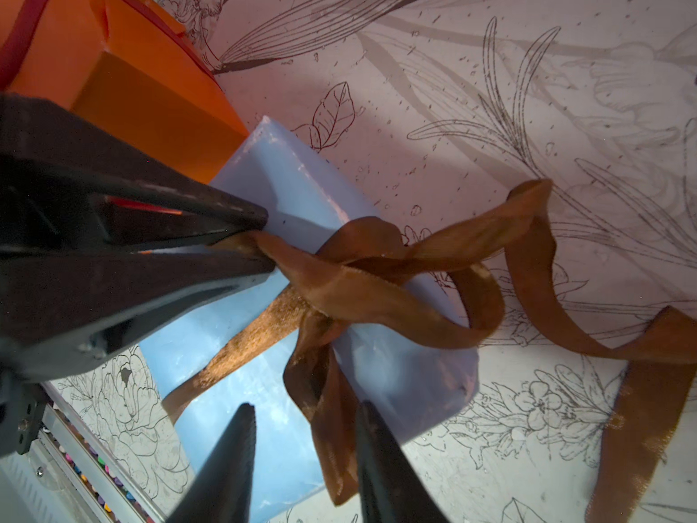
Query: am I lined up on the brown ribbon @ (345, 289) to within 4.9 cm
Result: Yes
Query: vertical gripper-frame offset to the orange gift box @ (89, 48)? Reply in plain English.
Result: 10.3 cm up.
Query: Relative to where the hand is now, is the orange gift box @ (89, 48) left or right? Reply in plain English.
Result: left
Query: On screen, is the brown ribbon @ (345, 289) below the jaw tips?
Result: No.
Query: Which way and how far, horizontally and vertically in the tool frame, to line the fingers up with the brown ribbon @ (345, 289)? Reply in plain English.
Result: The gripper should go 1.3 cm right and 3.3 cm up.
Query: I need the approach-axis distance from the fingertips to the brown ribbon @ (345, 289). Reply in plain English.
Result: About 2.0 cm along the axis.
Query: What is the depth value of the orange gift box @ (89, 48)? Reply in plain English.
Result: Around 13.7 cm.
